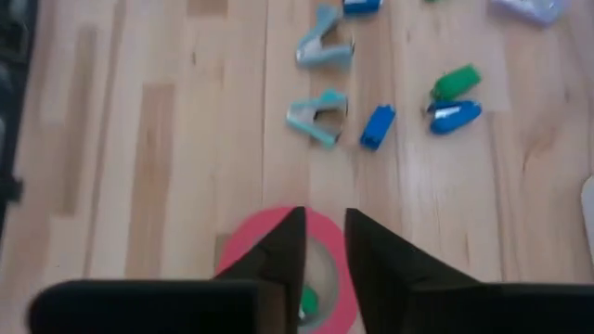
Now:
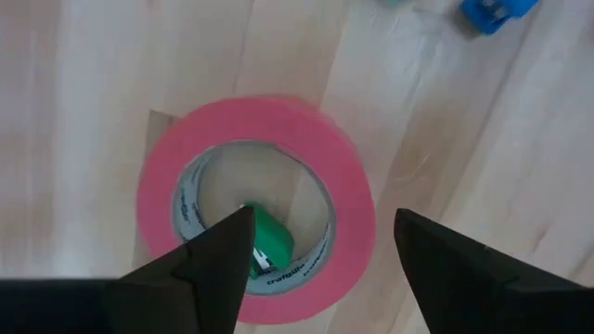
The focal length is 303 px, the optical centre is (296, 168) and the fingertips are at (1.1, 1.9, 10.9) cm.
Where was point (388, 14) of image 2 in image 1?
[330, 152]
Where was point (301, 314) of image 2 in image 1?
out of view
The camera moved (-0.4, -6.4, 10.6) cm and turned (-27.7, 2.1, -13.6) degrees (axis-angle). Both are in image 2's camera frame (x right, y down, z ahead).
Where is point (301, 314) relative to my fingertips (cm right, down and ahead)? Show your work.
Match in image 1: out of view, so can't triangulate
Estimated depth ~ 15.7 cm
Right of the camera = (x - centre x) * depth / focal length = (301 - 296) * 15.7 / 303 = 0.3 cm
Down from the camera = (y - centre y) * depth / focal length = (314 - 168) * 15.7 / 303 = 7.6 cm
Offset = (right, down, depth) - fingertips = (0.3, 7.6, 15.7) - (1.1, 1.9, 10.9) = (-0.8, 5.7, 4.8) cm
If I closed now, would that point be between the fingertips? no
